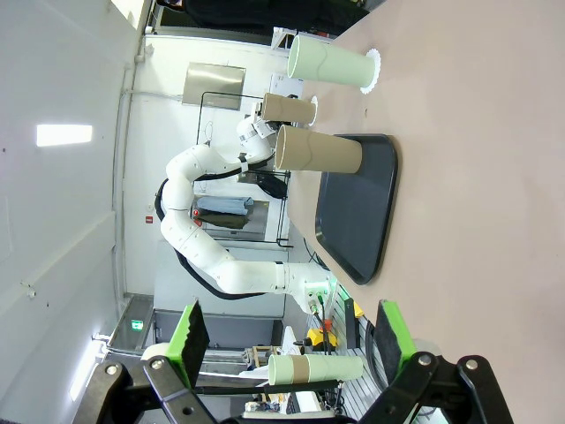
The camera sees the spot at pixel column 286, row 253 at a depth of 4.6 m.
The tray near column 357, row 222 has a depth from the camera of 0.6 m.
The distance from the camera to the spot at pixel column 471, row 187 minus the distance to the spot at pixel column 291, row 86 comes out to -3.7 m.
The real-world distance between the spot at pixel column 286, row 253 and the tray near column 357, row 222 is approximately 4.0 m.
